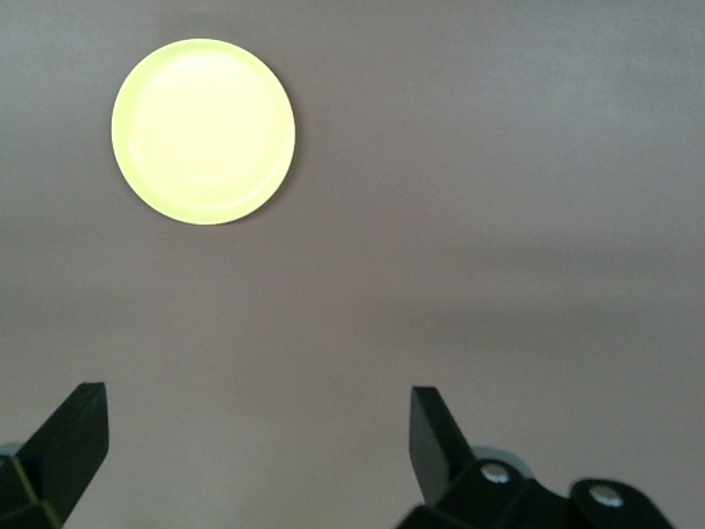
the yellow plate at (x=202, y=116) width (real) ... 18.5 cm
